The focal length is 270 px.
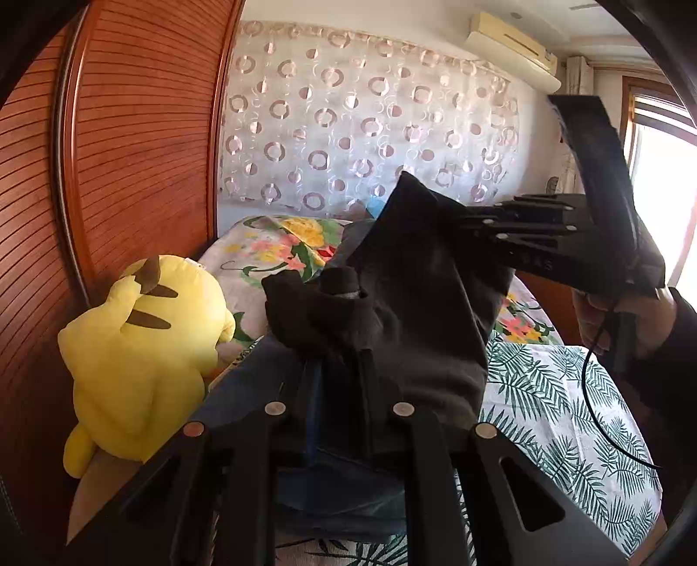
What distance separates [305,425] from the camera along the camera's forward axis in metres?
0.071

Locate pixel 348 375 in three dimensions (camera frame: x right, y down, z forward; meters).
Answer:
(0.002, 0.032, 0.102)

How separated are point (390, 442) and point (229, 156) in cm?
204.5

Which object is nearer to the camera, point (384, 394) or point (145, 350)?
point (384, 394)

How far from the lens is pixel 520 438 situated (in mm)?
232

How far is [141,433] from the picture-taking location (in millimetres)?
240

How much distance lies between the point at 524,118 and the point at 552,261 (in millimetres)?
2345

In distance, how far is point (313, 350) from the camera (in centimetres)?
10.3

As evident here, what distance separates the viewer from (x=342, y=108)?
1501 mm

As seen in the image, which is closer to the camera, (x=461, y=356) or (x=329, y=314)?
(x=329, y=314)

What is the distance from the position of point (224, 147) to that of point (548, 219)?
201.1cm

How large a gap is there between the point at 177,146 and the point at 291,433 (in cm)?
85.5

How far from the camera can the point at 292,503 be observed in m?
0.095

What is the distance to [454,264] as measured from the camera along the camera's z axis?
173 millimetres

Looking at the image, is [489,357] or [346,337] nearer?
[346,337]

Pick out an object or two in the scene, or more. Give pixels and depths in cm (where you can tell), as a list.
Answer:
- palm-leaf sheet (558, 409): 26.7 cm
- yellow Pikachu plush (140, 357): 28.3 cm
- dark pants (418, 296): 16.6 cm
- slatted wooden wardrobe door (131, 144)

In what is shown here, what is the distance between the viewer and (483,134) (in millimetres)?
1551

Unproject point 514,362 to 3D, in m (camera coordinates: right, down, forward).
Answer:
(0.266, 0.106, 0.344)
